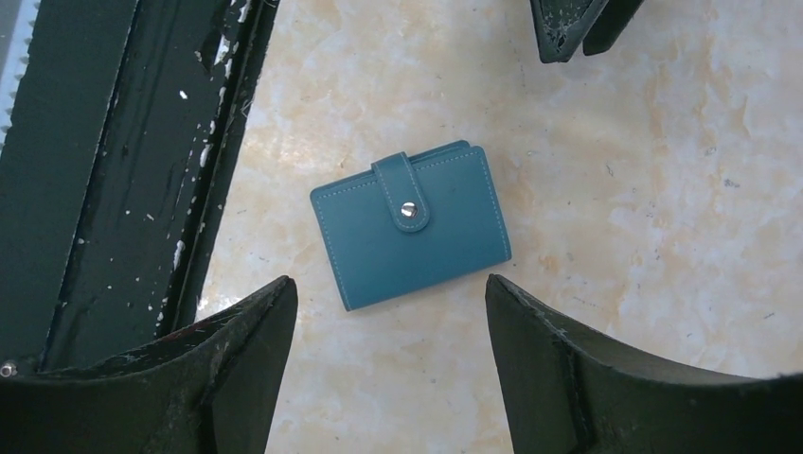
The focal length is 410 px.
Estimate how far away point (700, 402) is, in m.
0.045
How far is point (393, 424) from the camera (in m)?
0.262
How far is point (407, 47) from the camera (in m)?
0.256
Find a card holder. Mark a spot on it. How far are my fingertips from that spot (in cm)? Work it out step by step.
Where the fingertips would meet: at (390, 286), depth ≈ 14.9 cm
Card holder: at (411, 221), depth ≈ 23.4 cm
Ahead = object depth - fingertip depth = 23.4 - 14.9 = 8.5 cm
Right of the fingertips ≈ 0.9 cm
Down from the fingertips ≈ -2.5 cm
Straight-line distance = √(ahead² + right² + down²) = √(8.5² + 0.9² + (-2.5)²) = 8.9 cm
